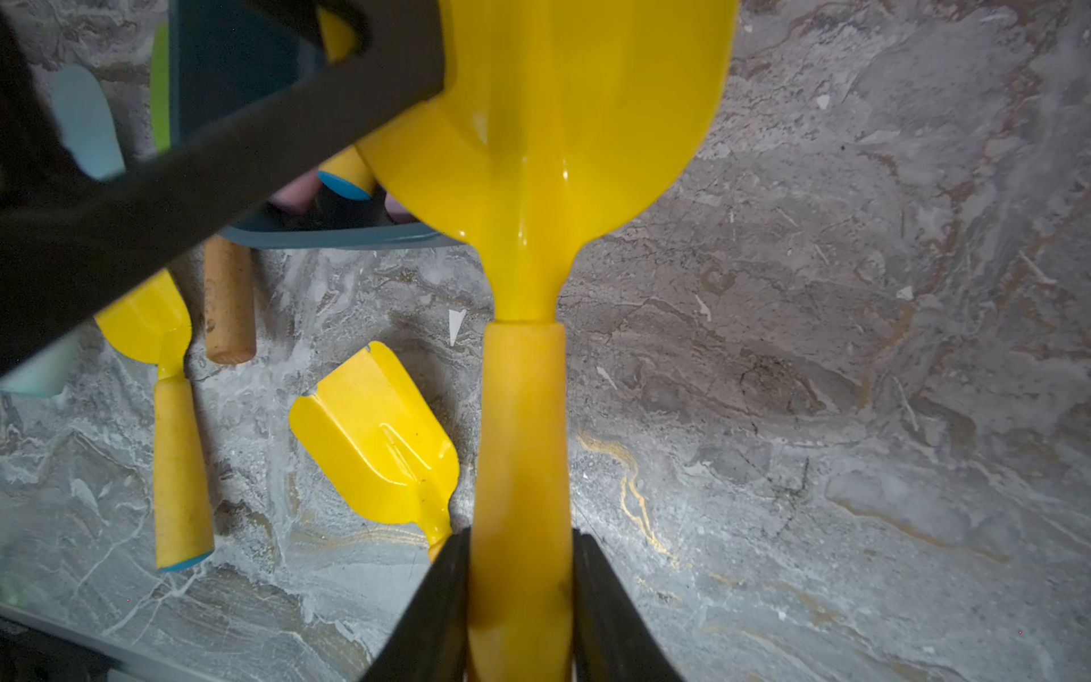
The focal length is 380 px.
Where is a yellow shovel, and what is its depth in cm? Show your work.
Position in the image: (365, 424)
Edge pixels: (342, 496), (438, 423)
Apparent size = √((438 − 342)² + (496 − 423)²) = 121 px
Physical size ≈ 6.7 cm
Distance from the camera = focal length × physical size ÷ apparent size = 380 × 6.7 ÷ 121 = 21.0 cm
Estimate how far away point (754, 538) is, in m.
0.178
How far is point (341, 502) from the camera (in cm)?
22.5
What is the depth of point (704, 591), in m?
0.183
